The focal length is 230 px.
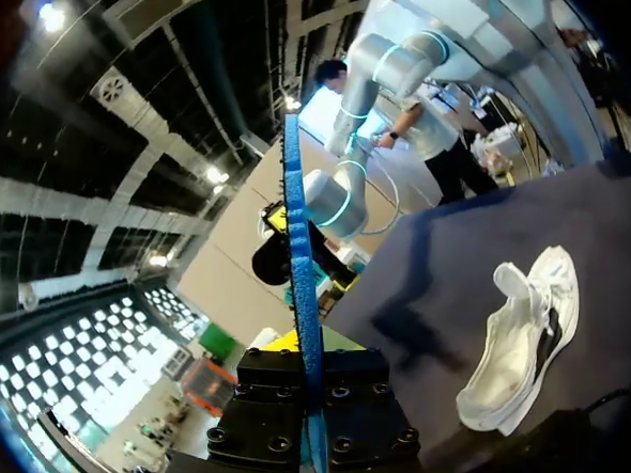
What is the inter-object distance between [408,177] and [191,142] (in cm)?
532.0

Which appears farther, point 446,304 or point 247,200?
point 247,200

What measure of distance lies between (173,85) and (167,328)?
7166mm

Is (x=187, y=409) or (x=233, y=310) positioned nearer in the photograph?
(x=233, y=310)

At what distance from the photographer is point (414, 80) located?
368mm

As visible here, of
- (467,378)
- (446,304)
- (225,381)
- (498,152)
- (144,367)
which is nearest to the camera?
(467,378)

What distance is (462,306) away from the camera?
38.3 centimetres

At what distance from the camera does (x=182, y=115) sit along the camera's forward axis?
4.017 m

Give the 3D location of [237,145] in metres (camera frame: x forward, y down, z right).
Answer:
(6.427, -2.866, -2.437)

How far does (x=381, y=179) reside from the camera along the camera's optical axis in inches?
87.55

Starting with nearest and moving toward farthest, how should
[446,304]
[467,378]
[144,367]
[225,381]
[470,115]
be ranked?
[467,378] → [446,304] → [470,115] → [225,381] → [144,367]

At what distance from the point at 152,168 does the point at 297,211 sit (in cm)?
597.8

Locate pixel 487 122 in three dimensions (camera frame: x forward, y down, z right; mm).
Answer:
(1761, -1308, 1937)

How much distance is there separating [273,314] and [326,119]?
7.150ft

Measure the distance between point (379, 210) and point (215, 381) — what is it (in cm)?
337.7

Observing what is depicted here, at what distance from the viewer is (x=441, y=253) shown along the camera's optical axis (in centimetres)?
59.2

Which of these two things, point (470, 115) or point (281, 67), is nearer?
point (470, 115)

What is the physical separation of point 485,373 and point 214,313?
2796mm

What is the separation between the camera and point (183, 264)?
7039mm

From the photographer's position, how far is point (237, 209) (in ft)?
7.681

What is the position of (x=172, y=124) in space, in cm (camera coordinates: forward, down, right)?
(395.8, -258.8, -326.7)

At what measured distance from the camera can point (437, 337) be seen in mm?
385

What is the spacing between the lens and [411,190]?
2.277m
